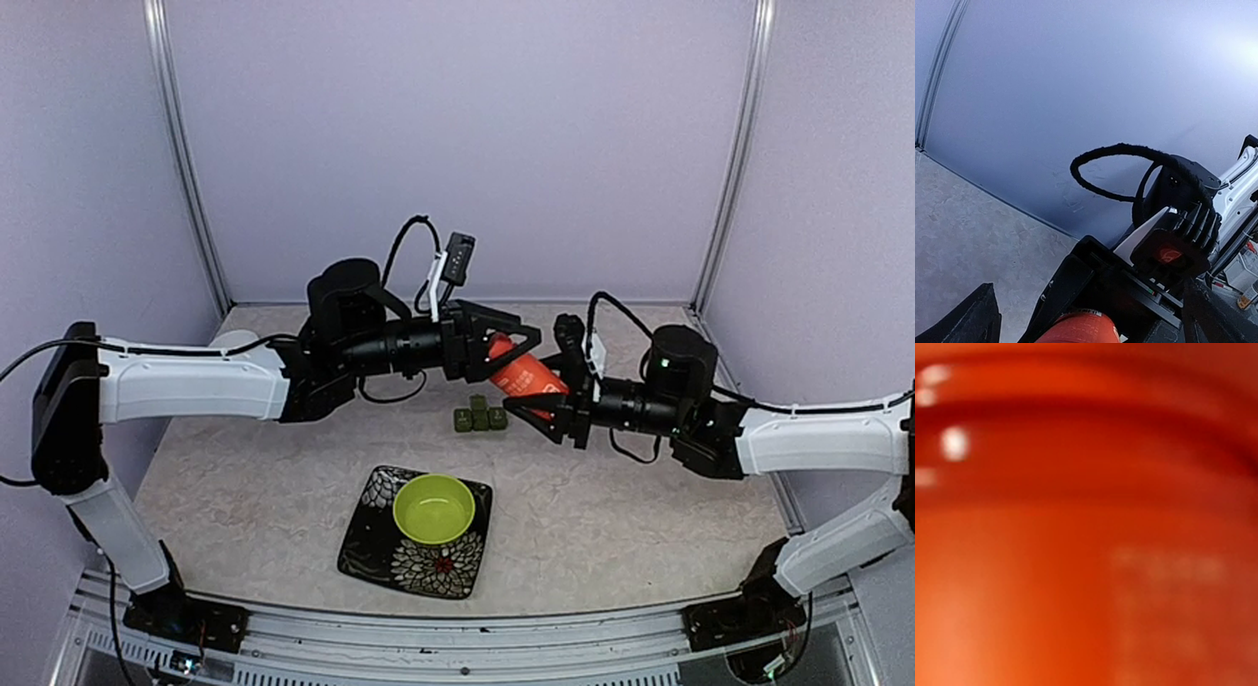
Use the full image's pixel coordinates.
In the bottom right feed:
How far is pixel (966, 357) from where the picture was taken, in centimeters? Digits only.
6.3

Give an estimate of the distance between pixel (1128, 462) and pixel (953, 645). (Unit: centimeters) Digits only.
1.8

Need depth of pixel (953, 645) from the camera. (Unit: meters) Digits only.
0.055

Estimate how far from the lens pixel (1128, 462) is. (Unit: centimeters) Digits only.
6.1

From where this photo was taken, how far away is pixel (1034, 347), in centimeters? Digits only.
6.2

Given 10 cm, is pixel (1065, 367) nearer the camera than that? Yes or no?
Yes.

